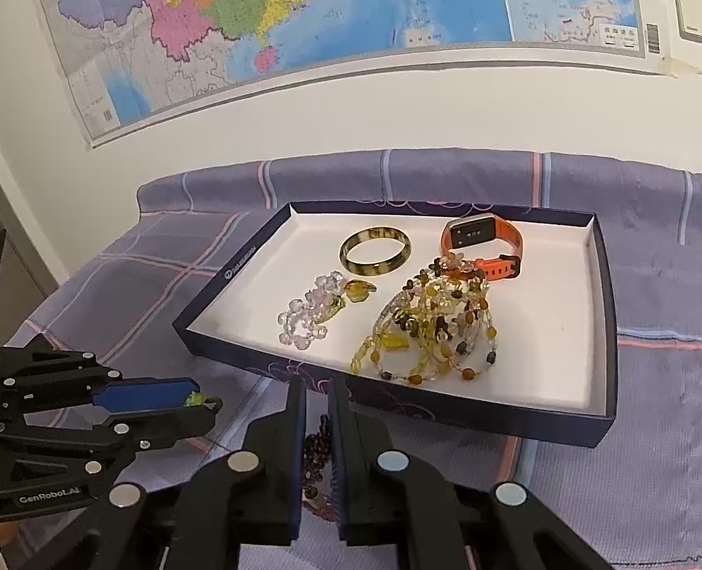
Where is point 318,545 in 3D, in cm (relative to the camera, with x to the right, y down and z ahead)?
(-1.3, 13.0, 15.9)

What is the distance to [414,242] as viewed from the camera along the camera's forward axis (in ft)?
1.10

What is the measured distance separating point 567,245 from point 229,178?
0.44 meters

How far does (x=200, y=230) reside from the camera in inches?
17.78

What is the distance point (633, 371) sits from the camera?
0.19m

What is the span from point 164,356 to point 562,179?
404 mm

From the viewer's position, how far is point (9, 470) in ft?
0.29

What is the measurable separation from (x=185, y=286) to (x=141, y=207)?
37.6 cm

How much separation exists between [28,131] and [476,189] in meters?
1.14

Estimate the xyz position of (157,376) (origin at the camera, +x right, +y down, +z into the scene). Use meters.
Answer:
(-0.156, 0.075, 0.276)

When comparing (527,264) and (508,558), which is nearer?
(508,558)

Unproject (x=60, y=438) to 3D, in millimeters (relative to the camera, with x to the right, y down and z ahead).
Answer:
(-121, 65, 117)

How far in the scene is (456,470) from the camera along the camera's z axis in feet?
0.58

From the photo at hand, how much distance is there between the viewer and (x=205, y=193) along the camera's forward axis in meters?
0.55

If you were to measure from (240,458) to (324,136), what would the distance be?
427mm

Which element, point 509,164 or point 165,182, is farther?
point 165,182

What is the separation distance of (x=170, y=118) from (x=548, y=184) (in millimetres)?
540

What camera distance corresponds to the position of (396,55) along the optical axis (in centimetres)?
34.1

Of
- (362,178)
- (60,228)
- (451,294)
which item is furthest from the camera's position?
(60,228)

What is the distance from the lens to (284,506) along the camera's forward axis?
6.9cm

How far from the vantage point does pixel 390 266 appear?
31.1cm

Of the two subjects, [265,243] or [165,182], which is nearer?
[265,243]

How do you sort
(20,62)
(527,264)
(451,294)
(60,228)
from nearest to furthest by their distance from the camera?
(451,294) < (527,264) < (20,62) < (60,228)
